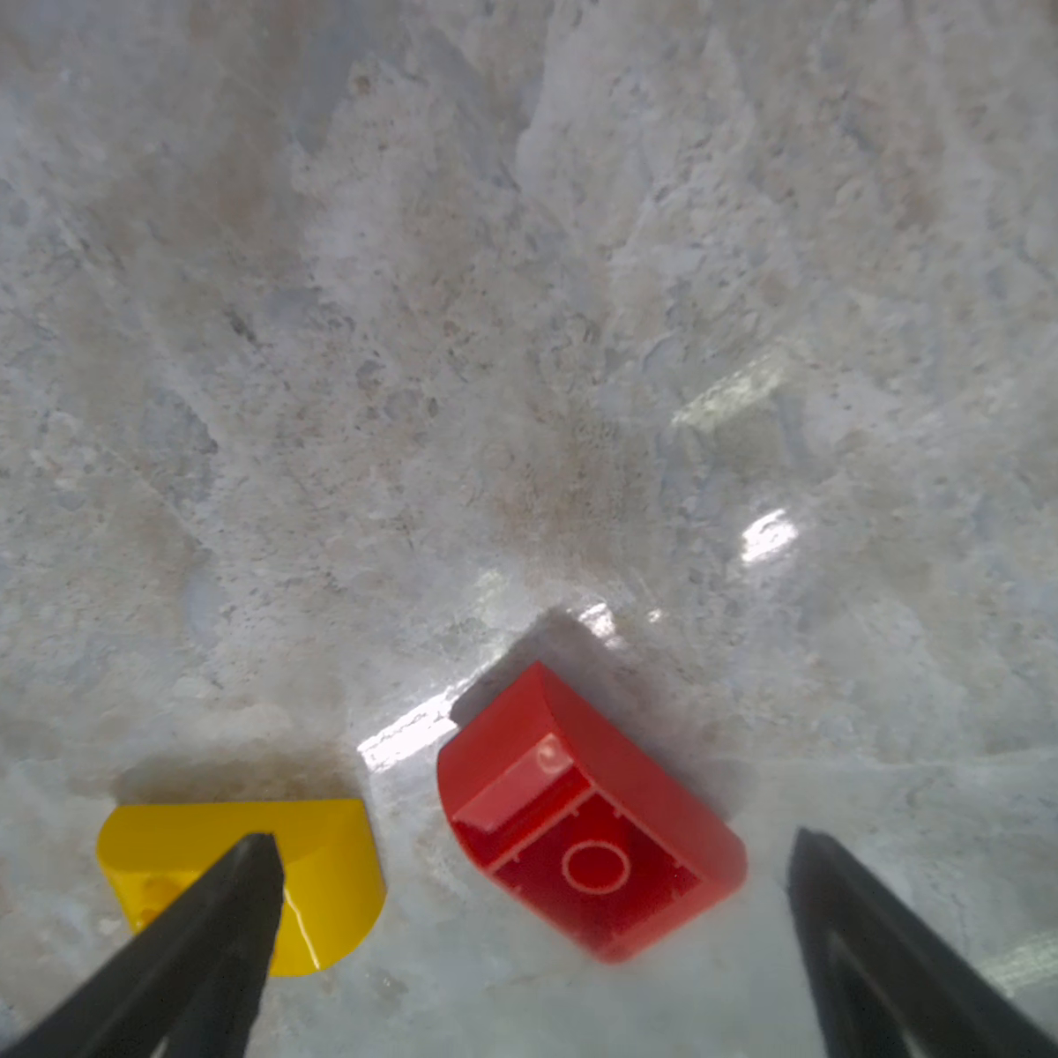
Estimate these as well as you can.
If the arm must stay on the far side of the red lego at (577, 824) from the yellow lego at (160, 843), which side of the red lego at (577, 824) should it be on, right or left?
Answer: right
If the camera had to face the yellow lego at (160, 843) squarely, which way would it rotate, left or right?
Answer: left
